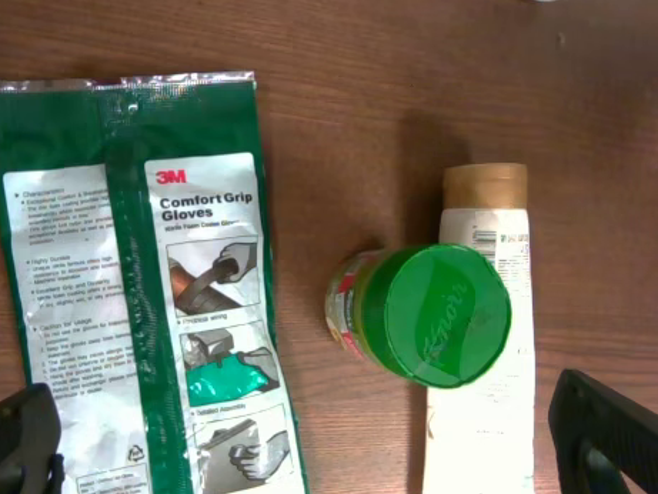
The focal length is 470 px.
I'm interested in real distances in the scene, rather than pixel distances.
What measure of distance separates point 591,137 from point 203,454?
13.59 inches

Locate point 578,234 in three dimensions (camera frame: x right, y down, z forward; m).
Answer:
(0.180, -0.009, 0.348)

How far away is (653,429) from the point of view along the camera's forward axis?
0.074 meters

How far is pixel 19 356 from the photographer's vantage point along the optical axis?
228 mm

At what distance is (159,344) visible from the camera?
0.774 ft

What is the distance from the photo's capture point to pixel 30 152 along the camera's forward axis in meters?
0.224

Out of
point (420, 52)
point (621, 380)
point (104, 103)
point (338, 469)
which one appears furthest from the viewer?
point (621, 380)

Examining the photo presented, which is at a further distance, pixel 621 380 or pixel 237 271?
pixel 621 380

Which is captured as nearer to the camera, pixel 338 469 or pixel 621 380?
pixel 338 469

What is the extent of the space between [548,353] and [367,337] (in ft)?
0.583

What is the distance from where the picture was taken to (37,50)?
0.240 m

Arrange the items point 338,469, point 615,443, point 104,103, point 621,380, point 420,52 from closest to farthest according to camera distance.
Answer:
point 615,443
point 104,103
point 338,469
point 420,52
point 621,380

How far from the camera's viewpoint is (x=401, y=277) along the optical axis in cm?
20.6

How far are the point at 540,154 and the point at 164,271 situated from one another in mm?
271

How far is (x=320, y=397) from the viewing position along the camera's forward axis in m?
0.278

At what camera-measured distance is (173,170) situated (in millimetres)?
245

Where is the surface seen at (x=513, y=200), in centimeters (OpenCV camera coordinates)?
(10.5, -2.7, 27.4)

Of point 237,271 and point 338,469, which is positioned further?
point 338,469

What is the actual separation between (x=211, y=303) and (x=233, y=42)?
158 millimetres

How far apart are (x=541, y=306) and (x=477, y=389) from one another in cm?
9.0

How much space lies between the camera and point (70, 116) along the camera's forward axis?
9.07 inches

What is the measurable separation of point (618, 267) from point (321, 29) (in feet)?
0.902

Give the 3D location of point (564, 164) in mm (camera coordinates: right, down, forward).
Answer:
(171, -60, 349)
